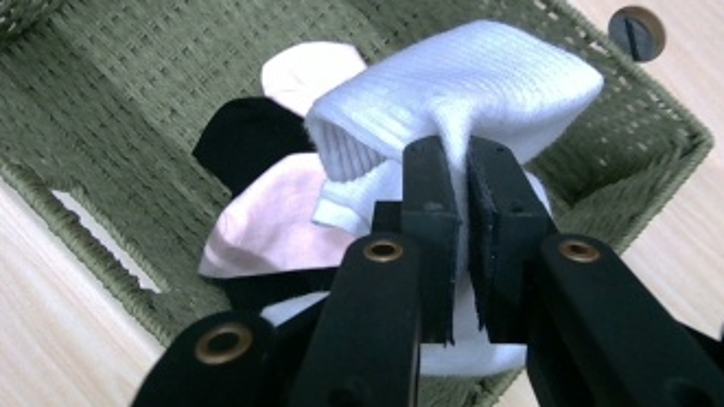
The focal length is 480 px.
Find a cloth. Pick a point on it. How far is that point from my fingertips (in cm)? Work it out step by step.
Where the fingertips would meet: at (448, 174), depth ~ 11.2 cm
Cloth: at (313, 64), depth ~ 34.7 cm
Forward = object depth - fingertip depth = 34.7 - 11.2 = 23.5 cm
Right of the fingertips ~ -7.9 cm
Down from the fingertips ~ -6.6 cm
Total distance = sqrt(forward**2 + right**2 + down**2) = sqrt(23.5**2 + (-7.9)**2 + (-6.6)**2) = 25.7 cm
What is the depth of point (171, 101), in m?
0.344
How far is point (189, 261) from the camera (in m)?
0.317
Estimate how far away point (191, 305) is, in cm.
25.7
